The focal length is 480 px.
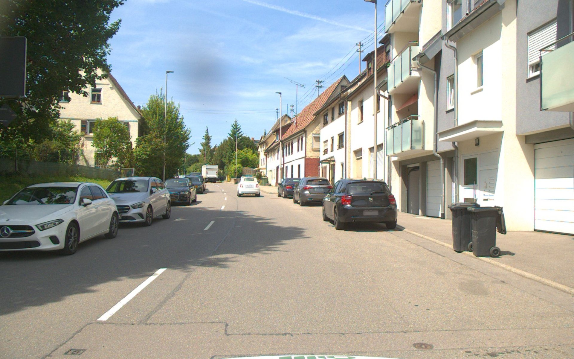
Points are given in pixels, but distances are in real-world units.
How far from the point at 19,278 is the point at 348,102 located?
1109 inches

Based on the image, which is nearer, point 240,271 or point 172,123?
point 240,271

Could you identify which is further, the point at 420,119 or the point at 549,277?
the point at 420,119

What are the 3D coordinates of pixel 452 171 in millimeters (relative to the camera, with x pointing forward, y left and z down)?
(18334, -6104, -173)

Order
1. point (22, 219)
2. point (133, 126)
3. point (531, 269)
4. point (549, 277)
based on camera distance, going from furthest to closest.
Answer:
point (133, 126) → point (22, 219) → point (531, 269) → point (549, 277)

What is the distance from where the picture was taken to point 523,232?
12.6 metres

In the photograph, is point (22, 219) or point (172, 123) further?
point (172, 123)

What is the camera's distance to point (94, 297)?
6275 mm

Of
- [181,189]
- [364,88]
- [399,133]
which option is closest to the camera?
[399,133]

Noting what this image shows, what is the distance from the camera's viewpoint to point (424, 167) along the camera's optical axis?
20.8m

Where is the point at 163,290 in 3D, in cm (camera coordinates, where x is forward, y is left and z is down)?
(664, 176, 149)

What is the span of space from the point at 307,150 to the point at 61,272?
3631cm

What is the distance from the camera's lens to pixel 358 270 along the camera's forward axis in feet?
26.1

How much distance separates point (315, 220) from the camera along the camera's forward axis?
16687mm

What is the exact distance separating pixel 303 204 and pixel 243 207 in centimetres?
305

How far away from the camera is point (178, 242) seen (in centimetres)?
1162

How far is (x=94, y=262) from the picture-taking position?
8.97m

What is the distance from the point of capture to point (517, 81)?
13.3 m

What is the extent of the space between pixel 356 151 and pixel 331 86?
17578 mm

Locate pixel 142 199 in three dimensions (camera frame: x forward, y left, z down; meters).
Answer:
(15.41, 4.76, 0.68)

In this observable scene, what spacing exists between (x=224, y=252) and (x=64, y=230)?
124 inches

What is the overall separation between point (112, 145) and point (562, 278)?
3028cm

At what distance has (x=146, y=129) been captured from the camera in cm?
4137
